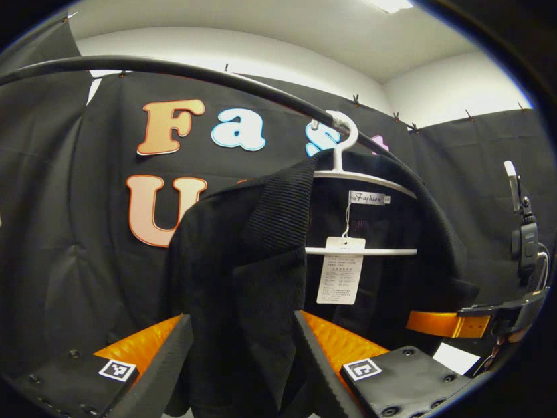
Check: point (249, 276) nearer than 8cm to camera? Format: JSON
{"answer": false}
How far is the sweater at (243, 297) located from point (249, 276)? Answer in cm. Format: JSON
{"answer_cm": 2.5}
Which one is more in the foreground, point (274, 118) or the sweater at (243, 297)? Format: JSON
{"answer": "sweater at (243, 297)"}
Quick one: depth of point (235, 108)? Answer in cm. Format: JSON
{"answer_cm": 95.1}
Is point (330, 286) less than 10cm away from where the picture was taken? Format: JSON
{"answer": false}
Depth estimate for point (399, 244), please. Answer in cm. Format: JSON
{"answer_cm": 24.6}
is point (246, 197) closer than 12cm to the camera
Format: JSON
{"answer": false}
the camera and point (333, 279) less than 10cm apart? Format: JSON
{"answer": false}
